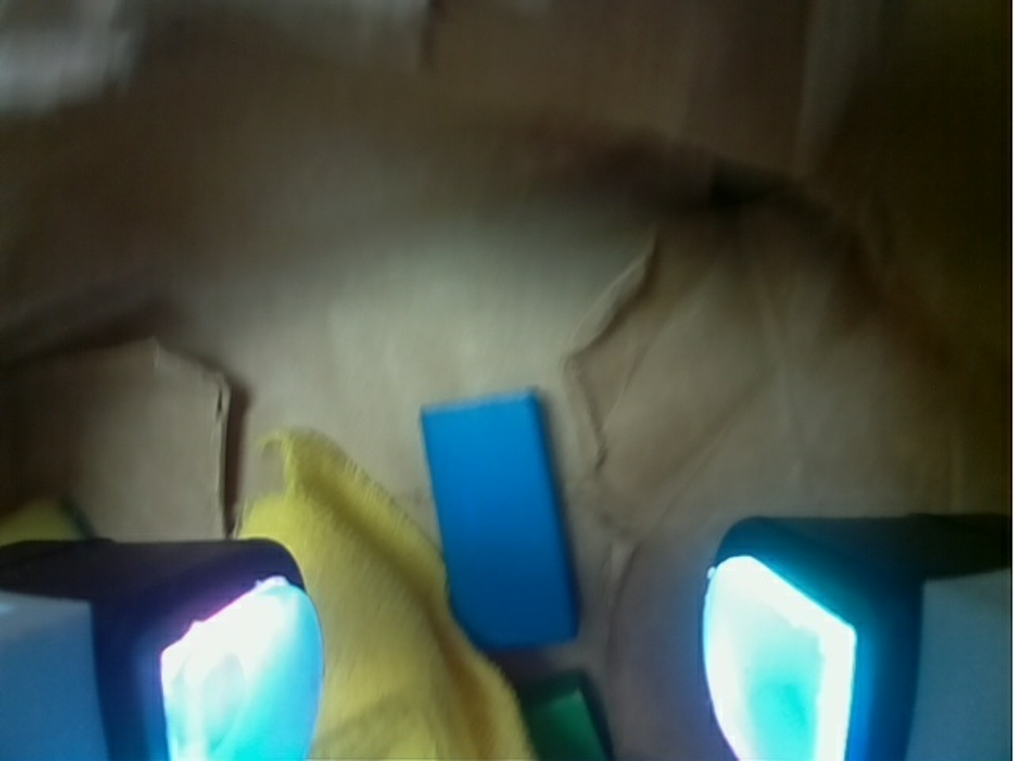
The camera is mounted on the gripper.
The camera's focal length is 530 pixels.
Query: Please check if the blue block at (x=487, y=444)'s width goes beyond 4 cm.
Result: no
